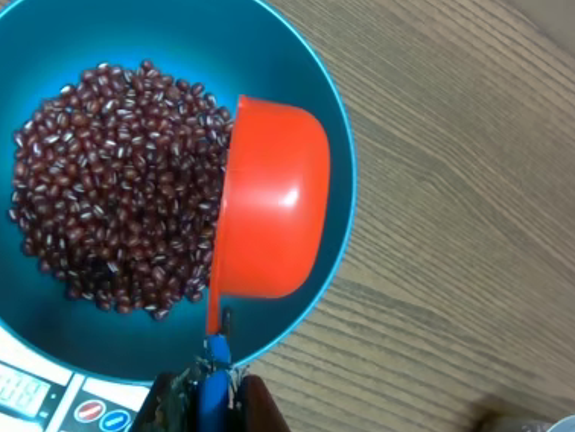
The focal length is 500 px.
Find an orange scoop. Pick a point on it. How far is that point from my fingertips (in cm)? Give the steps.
Where the fingertips would meet: pixel (224, 401), depth ≈ 9.5 cm
Orange scoop: pixel (279, 162), depth ≈ 13.5 cm
Ahead = object depth − fingertip depth = 13.5 − 9.5 = 4.0 cm
Right of the fingertips ≈ 1.5 cm
Down from the fingertips ≈ -5.1 cm
Distance = √(ahead² + right² + down²) = √(4.0² + 1.5² + (-5.1)²) = 6.7 cm
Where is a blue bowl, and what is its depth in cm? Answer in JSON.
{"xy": [130, 11], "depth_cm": 21.9}
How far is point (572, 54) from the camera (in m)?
0.404
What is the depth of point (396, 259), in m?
0.341
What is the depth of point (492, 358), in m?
0.360
